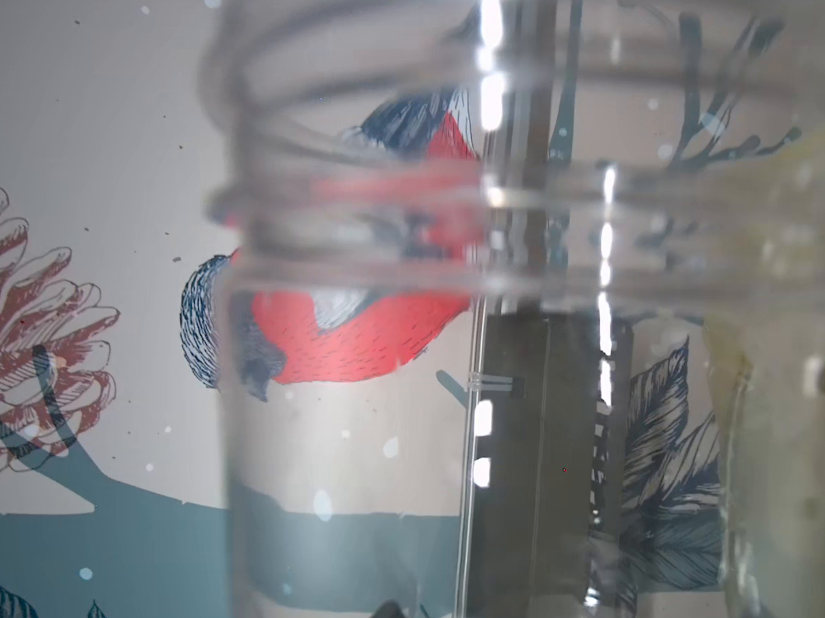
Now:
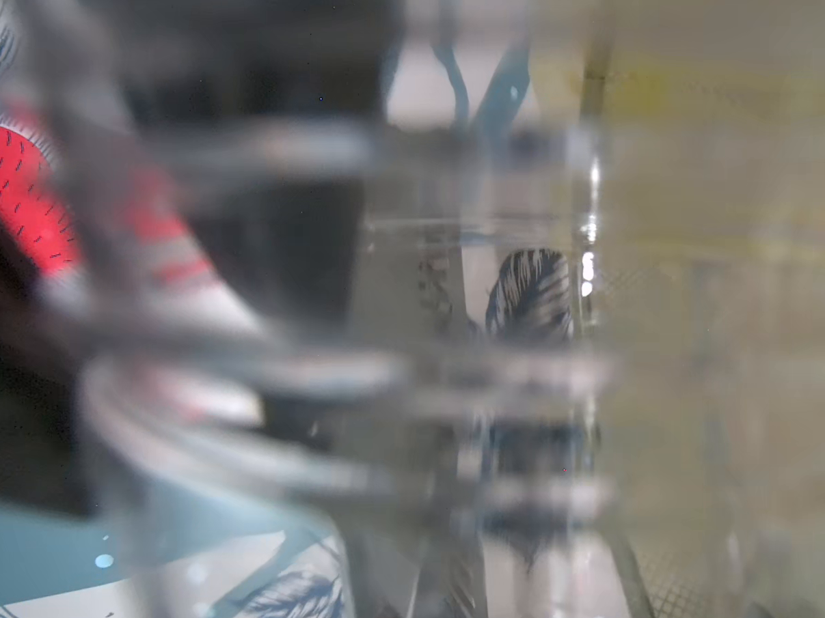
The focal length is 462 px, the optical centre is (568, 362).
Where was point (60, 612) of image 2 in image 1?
out of view
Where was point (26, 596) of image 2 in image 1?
out of view
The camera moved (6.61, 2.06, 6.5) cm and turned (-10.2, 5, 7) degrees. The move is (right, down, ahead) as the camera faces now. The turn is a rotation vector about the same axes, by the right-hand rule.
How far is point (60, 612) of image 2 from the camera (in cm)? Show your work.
In image 1: out of view, so can't triangulate
Depth by eye: about 34.1 cm
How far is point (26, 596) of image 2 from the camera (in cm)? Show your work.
In image 1: out of view, so can't triangulate
Depth by eye: about 33.3 cm
